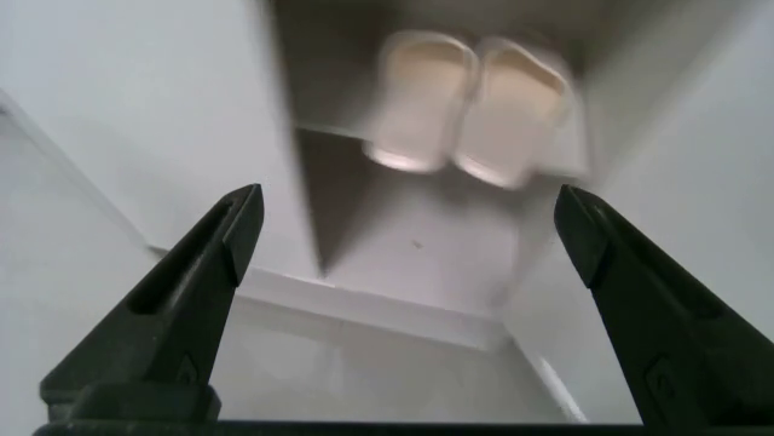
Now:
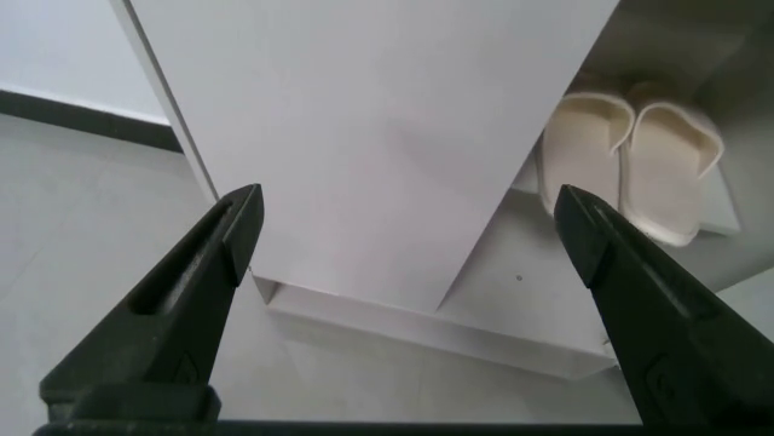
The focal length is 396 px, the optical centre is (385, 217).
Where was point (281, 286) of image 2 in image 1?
hidden
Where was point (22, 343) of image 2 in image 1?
out of view
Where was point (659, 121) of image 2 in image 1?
[514, 64]
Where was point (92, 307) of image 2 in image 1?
[17, 284]
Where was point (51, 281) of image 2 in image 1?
out of view
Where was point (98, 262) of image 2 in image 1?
[28, 241]
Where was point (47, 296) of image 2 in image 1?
out of view
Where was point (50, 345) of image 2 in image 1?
out of view
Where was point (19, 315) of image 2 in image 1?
out of view
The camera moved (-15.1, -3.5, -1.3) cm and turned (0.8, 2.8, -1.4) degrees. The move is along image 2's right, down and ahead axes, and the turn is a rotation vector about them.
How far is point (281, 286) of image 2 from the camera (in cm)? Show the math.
Match in image 1: hidden, so can't triangulate
Estimated depth: about 59.1 cm
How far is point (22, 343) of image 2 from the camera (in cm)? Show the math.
Match in image 1: out of view, so can't triangulate
Estimated depth: about 53.1 cm
